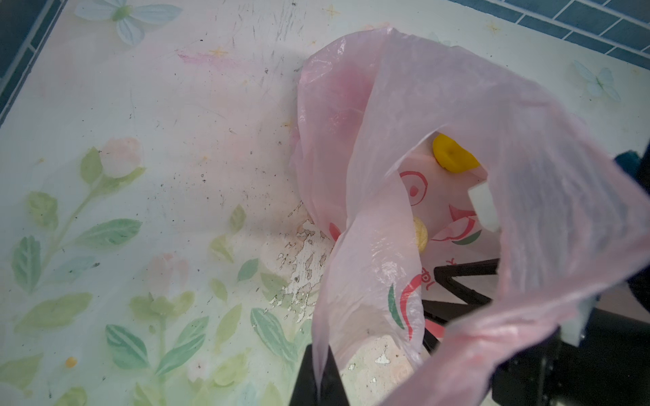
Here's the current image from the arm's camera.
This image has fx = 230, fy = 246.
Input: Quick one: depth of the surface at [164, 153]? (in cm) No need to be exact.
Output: 26 cm
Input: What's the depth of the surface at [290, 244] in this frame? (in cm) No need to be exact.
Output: 26 cm
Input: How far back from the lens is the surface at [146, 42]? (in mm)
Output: 294 mm
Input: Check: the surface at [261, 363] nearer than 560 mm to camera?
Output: yes
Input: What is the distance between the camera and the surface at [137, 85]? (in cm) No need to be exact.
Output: 28 cm
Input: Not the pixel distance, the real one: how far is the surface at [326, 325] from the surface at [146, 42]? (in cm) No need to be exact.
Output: 39 cm
